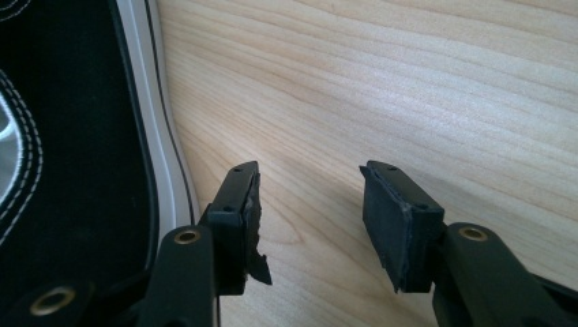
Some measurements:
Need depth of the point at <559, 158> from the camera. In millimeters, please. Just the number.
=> 108
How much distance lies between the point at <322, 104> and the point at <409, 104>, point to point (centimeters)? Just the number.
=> 4
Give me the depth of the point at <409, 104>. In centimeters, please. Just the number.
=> 12
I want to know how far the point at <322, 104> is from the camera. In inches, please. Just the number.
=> 5
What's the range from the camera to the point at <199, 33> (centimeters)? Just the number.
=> 16
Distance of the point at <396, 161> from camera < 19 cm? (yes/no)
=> yes
